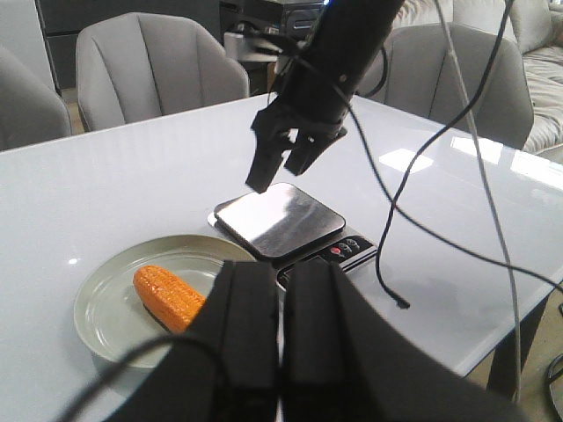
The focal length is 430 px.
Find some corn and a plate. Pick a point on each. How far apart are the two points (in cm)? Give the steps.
Corn: pixel (174, 303), depth ≈ 42.1 cm
Plate: pixel (112, 320), depth ≈ 44.5 cm
Gap in the image plane ≈ 7.3 cm
Depth gap = 44.5 − 42.1 = 2.4 cm
Total distance = √(gap in the image plane² + depth gap²) = √(7.3² + 2.4²) = 7.7 cm
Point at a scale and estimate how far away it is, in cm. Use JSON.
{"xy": [280, 224], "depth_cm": 55.6}
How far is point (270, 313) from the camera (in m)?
0.09
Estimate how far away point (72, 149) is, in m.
0.83
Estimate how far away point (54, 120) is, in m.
1.03
